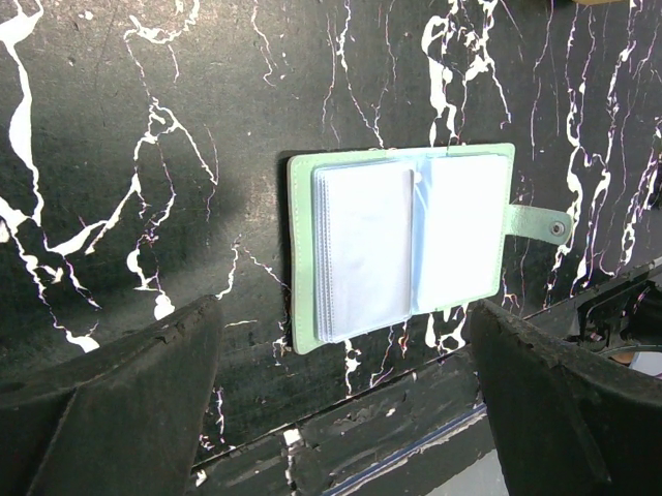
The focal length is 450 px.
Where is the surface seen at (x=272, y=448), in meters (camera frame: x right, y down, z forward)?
(-0.034, 0.117, 0.260)

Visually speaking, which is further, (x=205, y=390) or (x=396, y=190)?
(x=396, y=190)

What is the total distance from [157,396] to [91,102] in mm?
120

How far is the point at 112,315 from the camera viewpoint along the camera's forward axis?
0.192 m

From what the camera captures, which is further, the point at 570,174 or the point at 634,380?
the point at 570,174

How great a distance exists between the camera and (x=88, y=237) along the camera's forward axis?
0.587 feet

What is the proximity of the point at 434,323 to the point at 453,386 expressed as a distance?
0.068 metres

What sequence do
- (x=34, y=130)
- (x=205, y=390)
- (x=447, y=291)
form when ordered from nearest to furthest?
(x=205, y=390), (x=34, y=130), (x=447, y=291)

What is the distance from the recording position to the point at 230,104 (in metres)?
0.193

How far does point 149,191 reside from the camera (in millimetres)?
186

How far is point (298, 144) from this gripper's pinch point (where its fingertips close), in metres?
0.096

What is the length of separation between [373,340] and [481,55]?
181 mm

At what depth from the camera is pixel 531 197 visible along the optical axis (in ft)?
1.042

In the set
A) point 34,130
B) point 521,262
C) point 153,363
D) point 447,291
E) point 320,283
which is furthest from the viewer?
point 521,262

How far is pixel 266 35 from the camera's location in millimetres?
193

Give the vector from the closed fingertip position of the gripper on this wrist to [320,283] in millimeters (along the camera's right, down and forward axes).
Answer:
(-10, -1, 80)

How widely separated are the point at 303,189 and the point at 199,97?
0.060 m

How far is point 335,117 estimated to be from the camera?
22.0 centimetres

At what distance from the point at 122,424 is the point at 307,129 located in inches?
6.26

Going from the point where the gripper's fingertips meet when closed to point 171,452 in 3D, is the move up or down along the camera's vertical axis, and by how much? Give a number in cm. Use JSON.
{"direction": "down", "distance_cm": 3.0}

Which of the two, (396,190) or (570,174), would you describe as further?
(570,174)

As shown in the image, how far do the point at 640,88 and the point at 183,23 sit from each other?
0.364 meters

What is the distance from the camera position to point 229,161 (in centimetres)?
19.9

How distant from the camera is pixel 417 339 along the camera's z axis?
294 millimetres

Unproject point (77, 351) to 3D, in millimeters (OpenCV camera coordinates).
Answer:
(-105, 43, 188)

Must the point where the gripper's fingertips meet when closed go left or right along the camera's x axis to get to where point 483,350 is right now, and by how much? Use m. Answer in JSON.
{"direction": "right", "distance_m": 0.041}

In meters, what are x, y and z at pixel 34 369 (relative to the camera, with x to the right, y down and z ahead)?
(-0.118, 0.049, 0.182)
